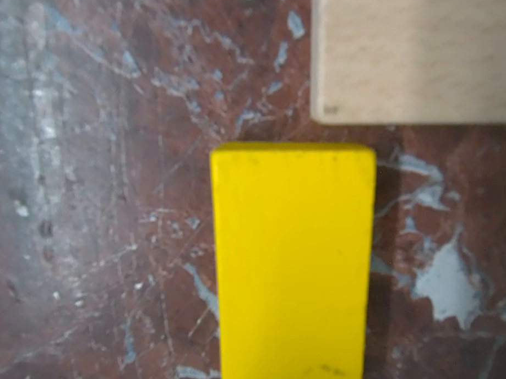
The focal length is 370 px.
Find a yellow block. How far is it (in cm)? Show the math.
Pixel: (293, 195)
Edge pixels: (220, 340), (363, 340)
Size in the image = 363 - 220 = 143 px
True size ≈ 2.9 cm
Depth = focal length * true size / size in the image = 370 * 2.9 / 143 = 7.5 cm
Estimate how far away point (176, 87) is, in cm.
7.6
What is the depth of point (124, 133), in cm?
7.8
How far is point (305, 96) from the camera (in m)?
0.077
